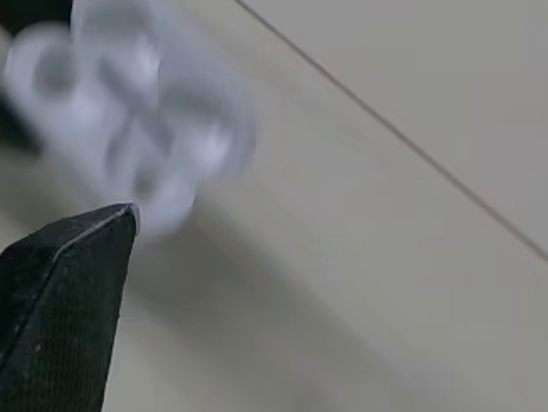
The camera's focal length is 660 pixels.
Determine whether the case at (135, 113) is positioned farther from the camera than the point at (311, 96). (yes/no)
No.
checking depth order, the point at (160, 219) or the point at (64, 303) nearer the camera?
Of the point at (160, 219) and the point at (64, 303), the one in front from the camera's view is the point at (64, 303).
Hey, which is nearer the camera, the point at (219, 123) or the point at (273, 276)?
Measured from the camera, the closer of the point at (219, 123) and the point at (273, 276) is the point at (219, 123).
